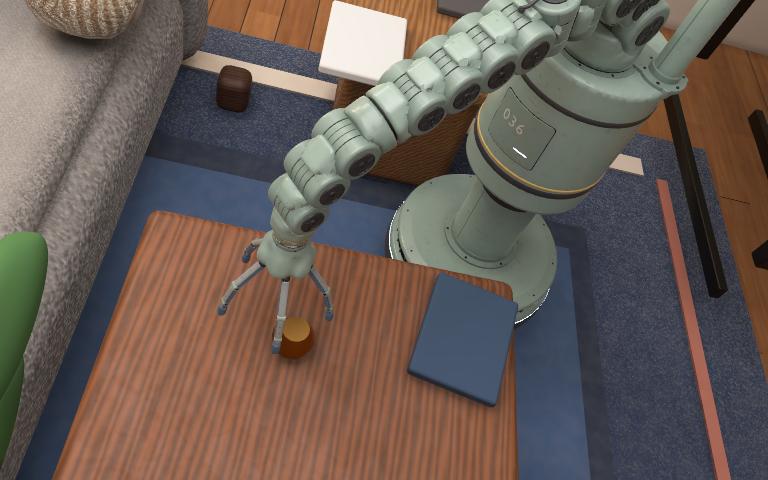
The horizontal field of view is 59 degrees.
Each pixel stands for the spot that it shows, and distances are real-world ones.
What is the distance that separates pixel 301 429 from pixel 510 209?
2.189ft

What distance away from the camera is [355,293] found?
4.413ft

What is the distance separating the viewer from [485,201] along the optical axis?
1.53 meters

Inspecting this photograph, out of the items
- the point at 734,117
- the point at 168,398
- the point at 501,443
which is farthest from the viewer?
the point at 734,117

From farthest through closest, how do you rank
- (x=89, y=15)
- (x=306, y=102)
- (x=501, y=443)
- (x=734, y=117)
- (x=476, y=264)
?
(x=734, y=117)
(x=306, y=102)
(x=476, y=264)
(x=89, y=15)
(x=501, y=443)

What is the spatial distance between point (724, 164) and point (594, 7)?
186.5 centimetres

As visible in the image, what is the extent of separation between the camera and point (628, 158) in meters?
2.41

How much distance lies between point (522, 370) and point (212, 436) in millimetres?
954

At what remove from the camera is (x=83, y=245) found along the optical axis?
4.527 ft

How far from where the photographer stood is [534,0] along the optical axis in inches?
36.84

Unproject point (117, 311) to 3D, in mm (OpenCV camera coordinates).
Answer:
(-479, 129, 1210)

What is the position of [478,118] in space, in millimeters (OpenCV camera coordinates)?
(197, -253, 1400)

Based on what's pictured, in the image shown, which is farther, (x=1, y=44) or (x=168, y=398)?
(x=1, y=44)

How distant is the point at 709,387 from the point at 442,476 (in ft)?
3.68

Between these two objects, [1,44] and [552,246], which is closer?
[1,44]

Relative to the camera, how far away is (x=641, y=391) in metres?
1.88

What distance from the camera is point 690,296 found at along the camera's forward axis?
2.11 meters

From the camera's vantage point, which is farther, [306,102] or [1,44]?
[306,102]

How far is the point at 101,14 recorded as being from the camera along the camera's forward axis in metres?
1.34

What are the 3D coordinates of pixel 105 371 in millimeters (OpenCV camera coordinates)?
(-472, 223, 1141)

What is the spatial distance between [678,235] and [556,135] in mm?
1239

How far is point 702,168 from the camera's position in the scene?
8.188 feet

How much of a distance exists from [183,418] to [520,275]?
2.939 feet
